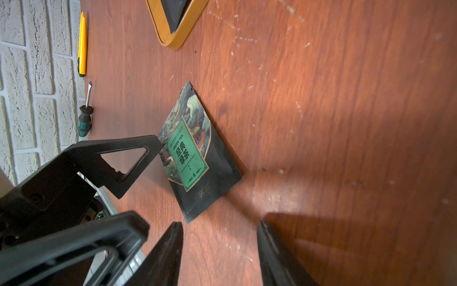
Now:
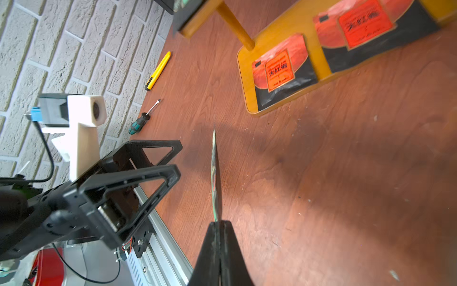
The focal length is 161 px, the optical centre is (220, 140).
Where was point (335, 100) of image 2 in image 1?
out of view
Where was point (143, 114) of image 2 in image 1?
[82, 107]
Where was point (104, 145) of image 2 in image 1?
hidden
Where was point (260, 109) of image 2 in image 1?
[172, 30]
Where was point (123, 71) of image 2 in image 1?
[46, 62]
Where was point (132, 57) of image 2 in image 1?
[49, 40]
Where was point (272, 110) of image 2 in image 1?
[193, 26]
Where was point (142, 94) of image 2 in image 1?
[82, 84]
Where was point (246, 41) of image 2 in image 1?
out of view
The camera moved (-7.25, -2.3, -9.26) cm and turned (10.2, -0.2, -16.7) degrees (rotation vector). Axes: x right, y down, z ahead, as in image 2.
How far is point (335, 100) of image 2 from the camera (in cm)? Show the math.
In image 1: out of view, so can't triangulate
Estimated depth: about 18.5 cm
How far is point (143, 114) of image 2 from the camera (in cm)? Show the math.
In image 1: (82, 107)
Lens distortion: small
With the camera's turn undone = (82, 107) rotated by (-10.2, 0.2, 16.7) degrees = (99, 100)
Shift in x = 99 - 143 = -44 px
Pixels from centre = 99 - 220 = -121 px
Depth = (focal length * move right - pixels from centre * move ahead) / shift = (161 * (-7.25) - (-121) * (-9.26)) / (-44) = (-1167.25 - 1120.46) / (-44) = -2287.71 / (-44) = 52.0 cm
